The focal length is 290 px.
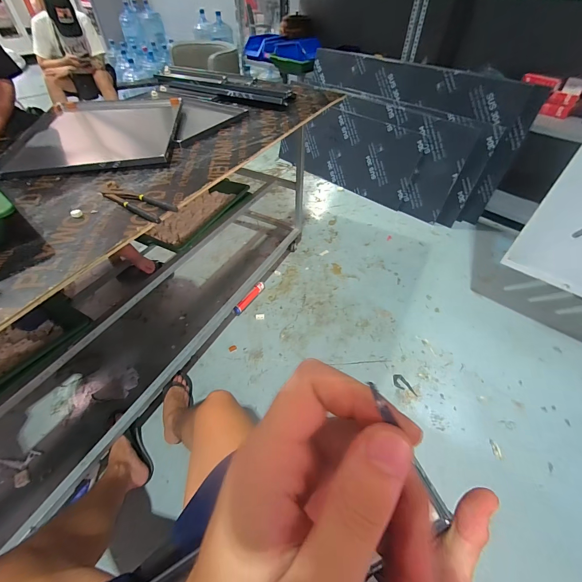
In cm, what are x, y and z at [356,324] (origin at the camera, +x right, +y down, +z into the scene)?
(29.9, 15.0, 133.6)

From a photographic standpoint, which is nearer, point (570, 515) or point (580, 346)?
point (570, 515)

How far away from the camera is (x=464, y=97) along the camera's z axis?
1587 mm

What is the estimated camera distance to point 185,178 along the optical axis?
0.809 meters

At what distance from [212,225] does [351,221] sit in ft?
3.343

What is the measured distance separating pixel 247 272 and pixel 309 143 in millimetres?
1261

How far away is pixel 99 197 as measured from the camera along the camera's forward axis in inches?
28.87

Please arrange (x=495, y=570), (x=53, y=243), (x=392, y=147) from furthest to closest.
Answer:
(x=392, y=147) > (x=495, y=570) > (x=53, y=243)

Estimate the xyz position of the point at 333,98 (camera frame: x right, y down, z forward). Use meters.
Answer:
(0.190, -0.856, 1.309)

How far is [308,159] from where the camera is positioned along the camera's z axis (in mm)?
2253

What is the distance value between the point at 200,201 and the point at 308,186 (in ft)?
3.693

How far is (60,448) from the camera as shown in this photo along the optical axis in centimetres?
98.7

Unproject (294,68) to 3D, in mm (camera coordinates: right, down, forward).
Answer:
(29, -1732, 2299)

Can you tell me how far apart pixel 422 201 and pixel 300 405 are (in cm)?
203.6

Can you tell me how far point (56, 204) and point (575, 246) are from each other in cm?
162.4

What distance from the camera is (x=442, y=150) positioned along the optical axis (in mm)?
1706

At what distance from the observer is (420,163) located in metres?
1.781

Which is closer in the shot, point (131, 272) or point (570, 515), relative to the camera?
point (570, 515)

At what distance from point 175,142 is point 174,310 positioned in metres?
0.750

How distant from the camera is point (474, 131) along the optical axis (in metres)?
1.590

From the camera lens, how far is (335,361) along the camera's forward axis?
4.069 feet

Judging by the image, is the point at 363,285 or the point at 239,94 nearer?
the point at 239,94

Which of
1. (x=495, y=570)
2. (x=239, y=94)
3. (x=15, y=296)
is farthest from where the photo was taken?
(x=239, y=94)
